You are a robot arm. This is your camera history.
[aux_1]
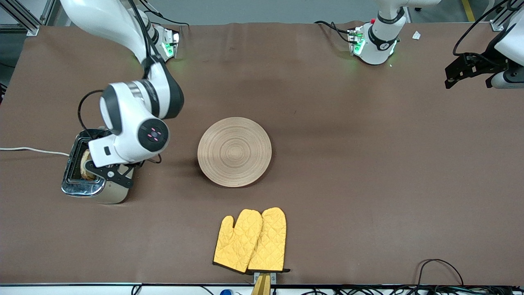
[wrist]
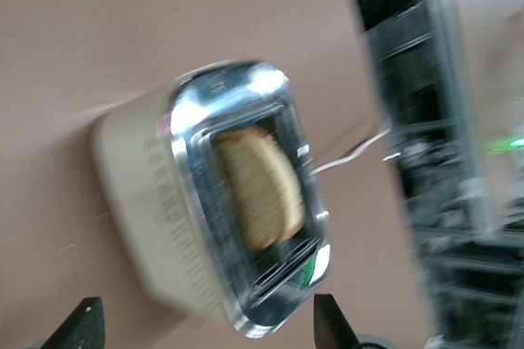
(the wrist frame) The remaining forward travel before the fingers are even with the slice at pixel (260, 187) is 5.3 in.
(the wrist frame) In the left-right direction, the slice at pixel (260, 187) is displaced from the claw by 1.3 in to the right.
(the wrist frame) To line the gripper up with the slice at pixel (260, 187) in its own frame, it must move 1.2 in up.
